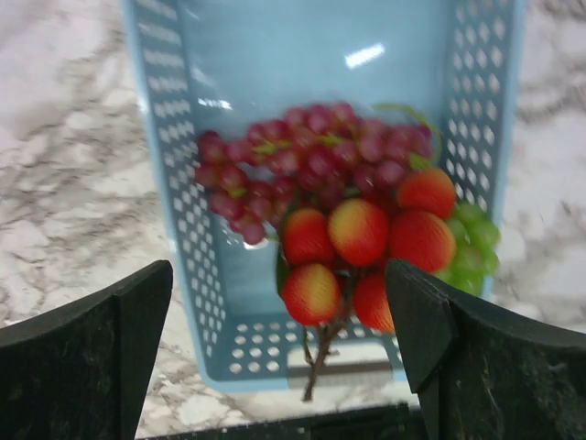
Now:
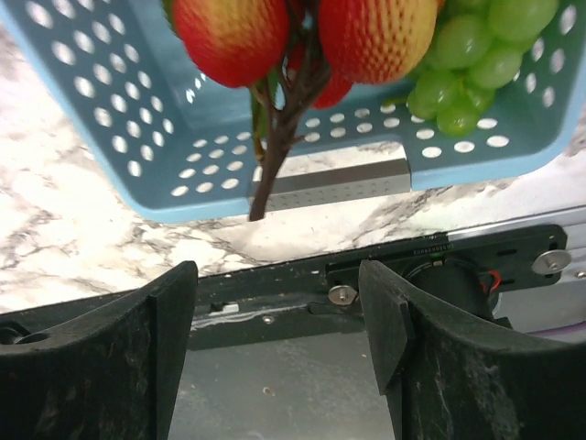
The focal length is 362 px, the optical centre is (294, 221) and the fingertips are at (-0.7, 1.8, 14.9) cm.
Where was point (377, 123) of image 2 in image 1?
[367, 331]
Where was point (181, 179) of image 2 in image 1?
[234, 357]
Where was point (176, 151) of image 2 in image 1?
[225, 333]
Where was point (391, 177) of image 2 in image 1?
[380, 372]
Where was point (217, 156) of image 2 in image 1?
[258, 341]
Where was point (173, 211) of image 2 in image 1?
[231, 384]
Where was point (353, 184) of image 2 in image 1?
[358, 375]
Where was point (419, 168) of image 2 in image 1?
[397, 367]
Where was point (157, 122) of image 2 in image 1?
[219, 314]
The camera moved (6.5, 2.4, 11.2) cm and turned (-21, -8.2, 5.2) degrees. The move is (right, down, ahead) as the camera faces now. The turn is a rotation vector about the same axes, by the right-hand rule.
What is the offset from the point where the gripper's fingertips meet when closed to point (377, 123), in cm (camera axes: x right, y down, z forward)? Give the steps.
Match in image 1: (367, 331)
Lens distortion: small
Without the rotation = (367, 331) rotated by (21, 8.2, -5.2) degrees = (423, 187)
Shift in y = 187 − 123 = 64 px
Pixels from centre = 187 − 221 = -34 px
Depth = (focal length × move down − pixels from centre × move ahead) / shift = (362 × 2.4 − (-34) × 11.2) / 64 = (868.8 − (-380.8)) / 64 = 1249.6 / 64 = 19.5 cm
Right of the camera = (x − centre x) × depth / focal length = (377 − 294) × 19.5 / 362 = 4.5 cm
Down from the camera = (y − centre y) × depth / focal length = (123 − 221) × 19.5 / 362 = -5.3 cm
Offset = (right, down, depth) − fingertips = (4.5, -5.3, 19.5) − (-0.7, 1.8, 14.9) = (5.2, -7.1, 4.6) cm
Is that point where the fingertips would close? no
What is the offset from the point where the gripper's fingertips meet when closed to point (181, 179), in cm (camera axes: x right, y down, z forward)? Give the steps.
Match in image 1: (234, 357)
Lens distortion: small
Without the rotation = (234, 357) rotated by (21, 8.2, -5.2) degrees = (295, 220)
Shift in x = 295 − 181 = 114 px
Pixels from centre = 295 − 294 = 1 px
Depth = (focal length × move right − pixels from centre × move ahead) / shift = (362 × 6.5 − 1 × 11.2) / 114 = (2353 − 11.2) / 114 = 2341.8 / 114 = 20.5 cm
Right of the camera = (x − centre x) × depth / focal length = (181 − 294) × 20.5 / 362 = -6.4 cm
Down from the camera = (y − centre y) × depth / focal length = (179 − 221) × 20.5 / 362 = -2.4 cm
Offset = (right, down, depth) − fingertips = (-6.4, -2.4, 20.5) − (-0.7, 1.8, 14.9) = (-5.7, -4.2, 5.6) cm
Is that point where the fingertips would close? no
